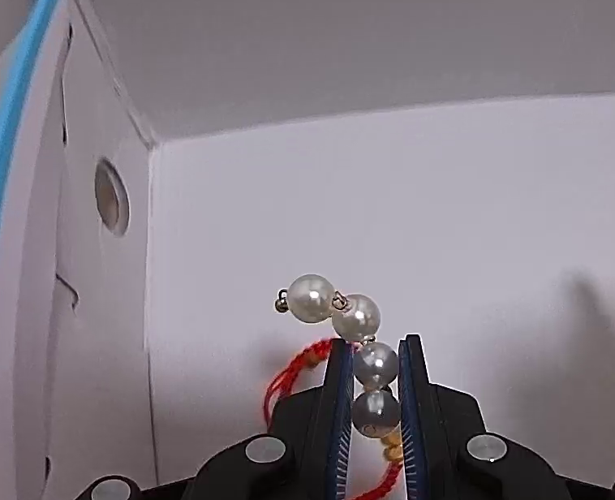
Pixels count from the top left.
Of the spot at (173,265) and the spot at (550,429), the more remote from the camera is the spot at (173,265).
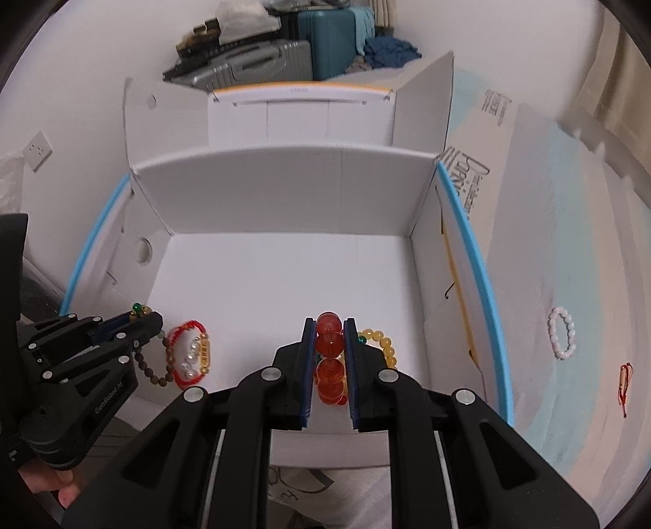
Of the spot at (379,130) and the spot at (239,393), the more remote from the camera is the spot at (379,130).
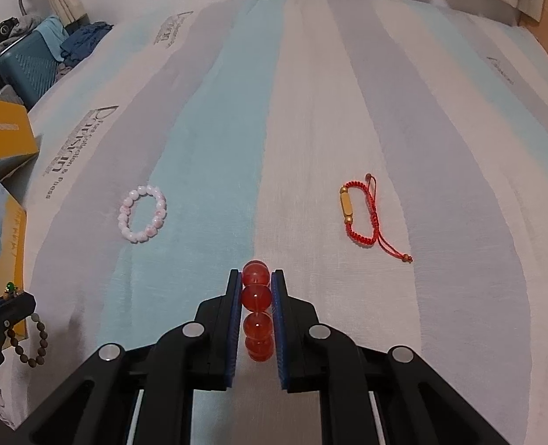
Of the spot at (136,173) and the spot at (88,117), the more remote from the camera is the spot at (88,117).
